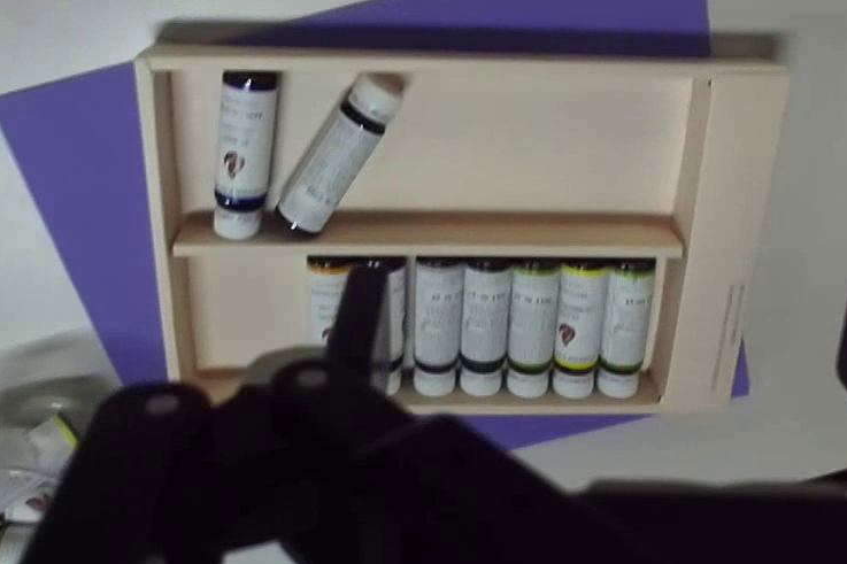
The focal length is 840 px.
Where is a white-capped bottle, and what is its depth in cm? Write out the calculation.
Location: (323, 177)
Edge pixels: (289, 229), (387, 76)
Size in pixels = sqrt((387 - 289)**2 + (229 - 76)**2) = 182 px
True size ~ 8.5 cm
Depth = focal length * true size / size in pixels = 840 * 8.5 / 182 = 39.2 cm
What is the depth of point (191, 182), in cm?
39.9
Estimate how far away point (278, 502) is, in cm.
11.5
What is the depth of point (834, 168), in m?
0.43
